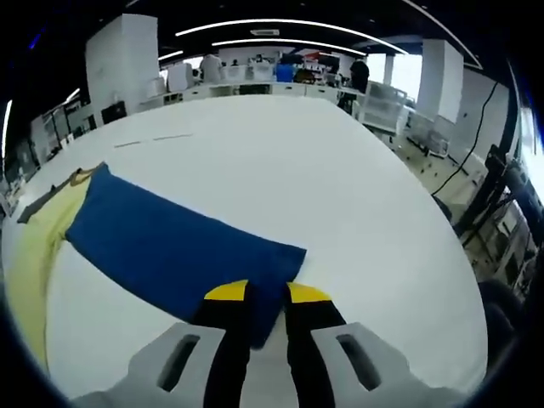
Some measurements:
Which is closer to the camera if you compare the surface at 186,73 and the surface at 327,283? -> surface at 327,283
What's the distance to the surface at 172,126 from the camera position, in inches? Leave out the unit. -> 17.1
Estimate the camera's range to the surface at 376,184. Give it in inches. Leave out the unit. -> 8.4
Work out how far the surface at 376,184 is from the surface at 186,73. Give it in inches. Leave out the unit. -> 102.4
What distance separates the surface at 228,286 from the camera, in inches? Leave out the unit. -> 3.8
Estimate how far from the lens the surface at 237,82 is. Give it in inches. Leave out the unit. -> 72.0
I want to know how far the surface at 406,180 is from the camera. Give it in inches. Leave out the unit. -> 8.9
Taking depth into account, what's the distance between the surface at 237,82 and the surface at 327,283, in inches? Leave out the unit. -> 92.9
